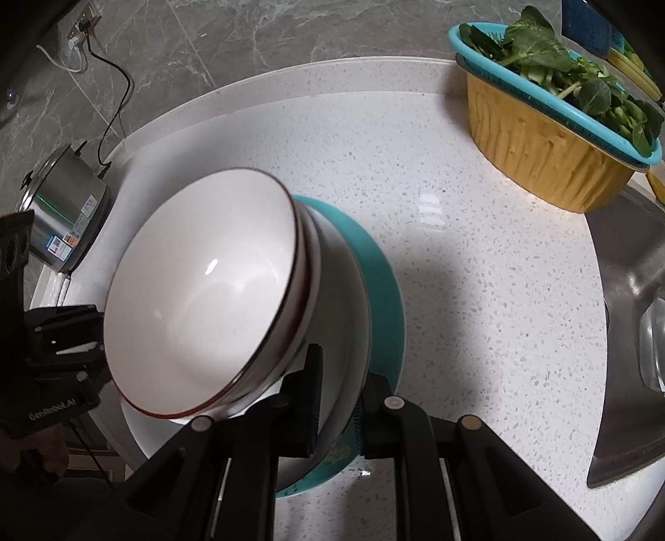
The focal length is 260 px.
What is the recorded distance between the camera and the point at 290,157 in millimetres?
238

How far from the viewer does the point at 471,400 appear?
11.8 centimetres

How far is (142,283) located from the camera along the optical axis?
4.46 inches

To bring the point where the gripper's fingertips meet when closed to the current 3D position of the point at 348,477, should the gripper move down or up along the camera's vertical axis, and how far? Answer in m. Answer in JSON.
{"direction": "down", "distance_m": 0.076}

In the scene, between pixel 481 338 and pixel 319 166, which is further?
pixel 319 166

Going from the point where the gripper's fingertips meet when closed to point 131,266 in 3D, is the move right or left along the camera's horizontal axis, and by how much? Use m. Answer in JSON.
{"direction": "left", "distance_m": 0.113}

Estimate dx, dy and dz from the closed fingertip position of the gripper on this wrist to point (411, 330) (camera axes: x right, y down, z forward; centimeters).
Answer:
(4.4, -1.2, 1.5)

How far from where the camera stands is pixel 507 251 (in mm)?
148

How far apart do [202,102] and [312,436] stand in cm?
51.7

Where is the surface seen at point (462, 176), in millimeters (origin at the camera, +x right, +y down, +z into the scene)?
(109, -94, 181)

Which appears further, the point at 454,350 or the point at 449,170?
the point at 449,170

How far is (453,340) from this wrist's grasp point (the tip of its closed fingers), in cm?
6.9

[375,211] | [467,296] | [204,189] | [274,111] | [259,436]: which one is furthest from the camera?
[274,111]

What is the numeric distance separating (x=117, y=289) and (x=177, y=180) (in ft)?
0.91

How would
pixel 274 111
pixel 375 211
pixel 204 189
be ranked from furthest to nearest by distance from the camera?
pixel 274 111 → pixel 375 211 → pixel 204 189

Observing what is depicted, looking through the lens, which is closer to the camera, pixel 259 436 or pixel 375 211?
pixel 259 436

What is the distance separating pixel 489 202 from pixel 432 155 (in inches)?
2.72

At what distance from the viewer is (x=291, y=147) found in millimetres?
246

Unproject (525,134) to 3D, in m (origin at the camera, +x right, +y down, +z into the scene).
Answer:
(0.134, -0.108, 0.117)

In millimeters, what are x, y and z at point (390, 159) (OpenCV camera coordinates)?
(51, -116, 205)

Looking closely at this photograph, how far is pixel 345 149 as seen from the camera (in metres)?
0.22

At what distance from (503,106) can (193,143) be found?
43.3 cm

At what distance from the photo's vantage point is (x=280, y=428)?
0.223 feet

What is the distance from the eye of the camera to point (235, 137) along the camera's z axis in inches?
11.52

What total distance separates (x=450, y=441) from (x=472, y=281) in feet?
0.37

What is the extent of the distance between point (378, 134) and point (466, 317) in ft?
0.64

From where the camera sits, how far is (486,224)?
15.9cm
